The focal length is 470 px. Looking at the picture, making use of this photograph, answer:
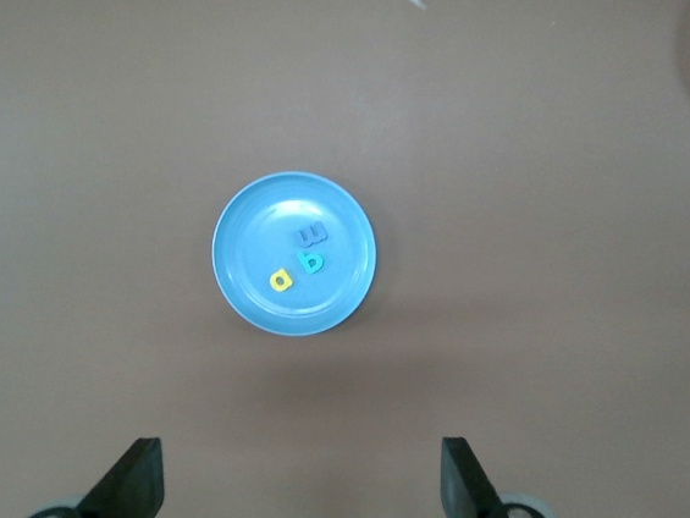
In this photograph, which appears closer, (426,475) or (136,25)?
(136,25)

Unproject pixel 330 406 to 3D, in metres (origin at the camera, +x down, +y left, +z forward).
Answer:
(0.193, 0.019, 0.614)

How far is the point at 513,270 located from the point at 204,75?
0.445 m

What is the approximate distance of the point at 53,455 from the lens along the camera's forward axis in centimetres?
63.0

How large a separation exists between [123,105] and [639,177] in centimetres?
63.0

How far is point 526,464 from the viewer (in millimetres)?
619

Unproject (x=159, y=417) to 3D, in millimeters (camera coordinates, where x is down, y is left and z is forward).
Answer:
(212, 249, 620)

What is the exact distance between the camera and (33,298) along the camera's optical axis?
60.4 centimetres

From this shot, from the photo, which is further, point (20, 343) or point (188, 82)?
point (20, 343)

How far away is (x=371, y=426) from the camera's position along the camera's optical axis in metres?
0.617

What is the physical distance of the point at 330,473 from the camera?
0.626 m

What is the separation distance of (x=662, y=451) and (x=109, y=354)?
734 mm

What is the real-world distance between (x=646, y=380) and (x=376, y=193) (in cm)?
41.8

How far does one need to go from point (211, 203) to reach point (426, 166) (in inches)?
10.53

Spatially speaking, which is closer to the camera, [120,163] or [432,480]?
[120,163]

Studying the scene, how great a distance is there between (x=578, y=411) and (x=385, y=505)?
0.926ft

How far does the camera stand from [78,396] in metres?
0.619

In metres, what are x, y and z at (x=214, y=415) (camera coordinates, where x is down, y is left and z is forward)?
(0.209, 0.174, 0.619)

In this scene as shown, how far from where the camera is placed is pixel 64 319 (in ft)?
1.989

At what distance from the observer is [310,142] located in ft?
1.886

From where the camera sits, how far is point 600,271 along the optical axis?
58.8 centimetres
